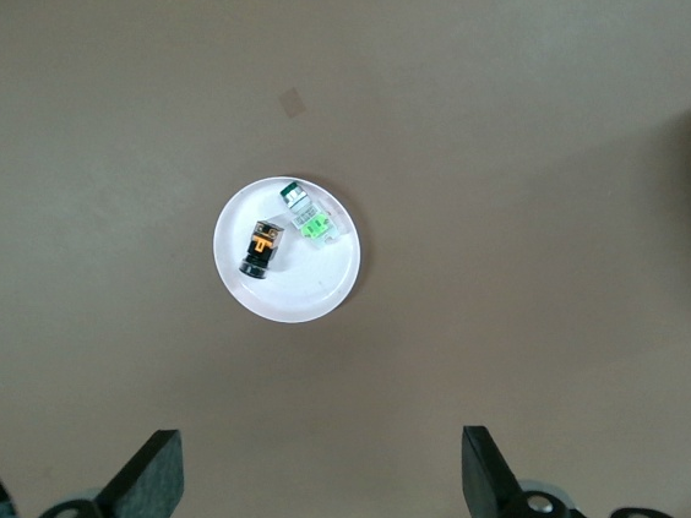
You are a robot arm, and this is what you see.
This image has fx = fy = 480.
<question>Where in the image do you see a switch, and how far from the camera (in m)?</question>
<answer>261,247, 0.571 m</answer>
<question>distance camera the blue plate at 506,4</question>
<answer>I can't answer that: there isn't a blue plate in the photo.</answer>
<question>How far is the surface at 375,206 from where the picture was taken?</question>
<answer>0.576 m.</answer>
<question>Depth to the plate, please.</question>
<answer>0.619 m.</answer>
